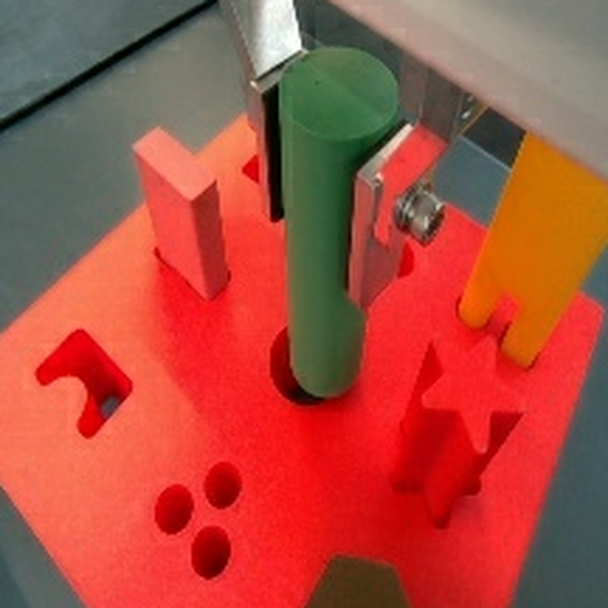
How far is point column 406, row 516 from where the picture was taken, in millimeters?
I'd say 175 millimeters.
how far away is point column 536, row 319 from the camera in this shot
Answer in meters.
Roughly 0.192 meters.
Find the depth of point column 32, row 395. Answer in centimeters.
Roughly 19.5 centimeters.
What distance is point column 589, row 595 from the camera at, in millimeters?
Its depth is about 208 millimeters.
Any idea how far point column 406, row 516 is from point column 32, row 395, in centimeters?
~16.7 centimeters
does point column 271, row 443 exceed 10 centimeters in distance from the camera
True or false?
True
